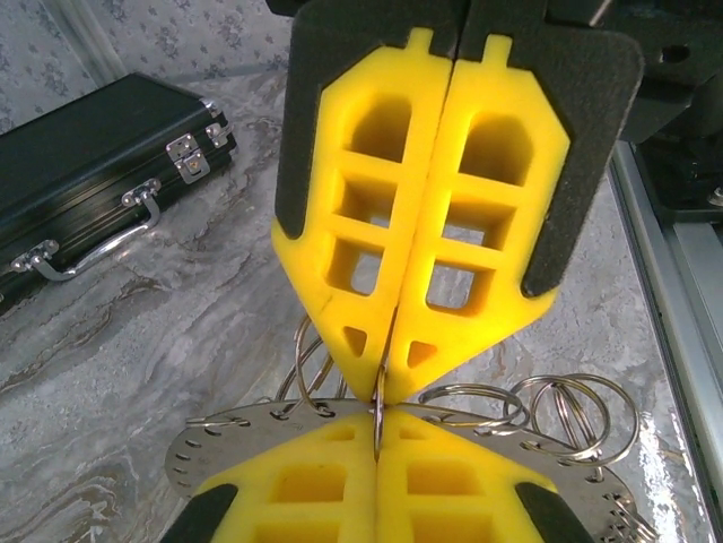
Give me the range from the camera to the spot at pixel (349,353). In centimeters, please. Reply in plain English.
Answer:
Around 8.4 centimetres.
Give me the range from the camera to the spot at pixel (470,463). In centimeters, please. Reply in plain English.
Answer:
Around 7.0 centimetres.
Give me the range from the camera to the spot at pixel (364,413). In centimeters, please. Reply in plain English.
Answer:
Around 8.9 centimetres.
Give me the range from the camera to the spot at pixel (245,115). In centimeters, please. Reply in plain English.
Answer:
Around 52.6 centimetres.
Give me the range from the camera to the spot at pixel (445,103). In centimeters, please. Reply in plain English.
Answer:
Around 6.9 centimetres.
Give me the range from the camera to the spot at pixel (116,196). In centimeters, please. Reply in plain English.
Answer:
Around 37.3 centimetres.
